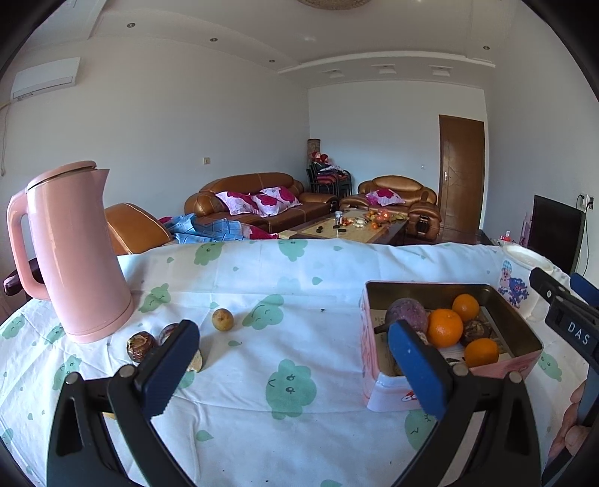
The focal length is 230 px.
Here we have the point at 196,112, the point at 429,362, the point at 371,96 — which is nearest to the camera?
the point at 429,362

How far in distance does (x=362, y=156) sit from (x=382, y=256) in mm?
4271

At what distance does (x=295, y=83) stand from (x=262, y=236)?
3.869 metres

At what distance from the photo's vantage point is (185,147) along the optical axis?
2310mm

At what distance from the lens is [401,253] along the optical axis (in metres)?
0.335

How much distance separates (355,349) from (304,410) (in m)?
0.092

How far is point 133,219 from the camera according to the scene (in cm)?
104.9

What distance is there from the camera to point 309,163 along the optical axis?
14.504 feet

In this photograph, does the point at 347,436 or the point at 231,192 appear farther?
the point at 231,192

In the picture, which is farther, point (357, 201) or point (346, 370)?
point (357, 201)

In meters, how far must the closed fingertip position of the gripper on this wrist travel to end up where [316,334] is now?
0.136

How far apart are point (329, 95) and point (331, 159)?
142.4 cm

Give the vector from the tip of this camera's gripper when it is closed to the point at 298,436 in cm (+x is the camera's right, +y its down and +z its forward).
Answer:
(0.4, 10.3, 0.5)

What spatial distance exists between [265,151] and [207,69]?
165.3 centimetres

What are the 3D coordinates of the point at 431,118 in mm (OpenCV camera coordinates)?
(2506, -2484, 3018)

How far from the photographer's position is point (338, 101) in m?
3.777

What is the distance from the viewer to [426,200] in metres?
3.166

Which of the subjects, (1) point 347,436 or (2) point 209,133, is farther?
(2) point 209,133

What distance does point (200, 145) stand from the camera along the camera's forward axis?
2477 millimetres

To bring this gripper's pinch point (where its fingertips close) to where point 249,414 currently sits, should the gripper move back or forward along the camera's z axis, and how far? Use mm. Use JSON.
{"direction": "forward", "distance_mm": 24}

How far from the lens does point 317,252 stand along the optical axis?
0.338 m

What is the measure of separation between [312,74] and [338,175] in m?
2.069

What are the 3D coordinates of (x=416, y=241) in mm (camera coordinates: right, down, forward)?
(1683, -203, 2814)

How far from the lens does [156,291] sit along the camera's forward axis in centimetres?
31.7

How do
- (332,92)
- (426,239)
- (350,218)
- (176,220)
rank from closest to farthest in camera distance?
(176,220) < (350,218) < (426,239) < (332,92)

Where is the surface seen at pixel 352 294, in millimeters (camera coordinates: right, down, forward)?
(84, 54, 313)

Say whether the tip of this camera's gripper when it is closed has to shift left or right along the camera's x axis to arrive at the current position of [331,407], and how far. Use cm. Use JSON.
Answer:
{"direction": "right", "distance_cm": 3.3}
